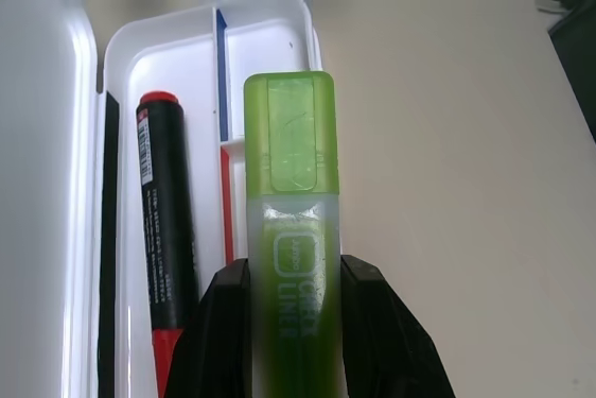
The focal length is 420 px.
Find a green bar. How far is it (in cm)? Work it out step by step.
Location: (288, 212)
Edge pixels: (248, 256), (340, 253)
Apparent span = sqrt((340 - 248)**2 + (256 - 253)**2) = 92 px
Physical span ~ 2.3 cm
Distance = focal length * physical span / apparent span = 420 * 2.3 / 92 = 10.5 cm
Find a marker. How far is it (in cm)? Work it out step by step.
Location: (163, 235)
Edge pixels: (145, 248), (194, 244)
Apparent span = sqrt((194 - 145)**2 + (248 - 244)**2) = 49 px
Physical span ~ 1.7 cm
Distance = focal length * physical span / apparent span = 420 * 1.7 / 49 = 14.6 cm
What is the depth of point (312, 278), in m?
0.104
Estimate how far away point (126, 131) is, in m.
0.172
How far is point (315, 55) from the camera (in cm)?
16.5
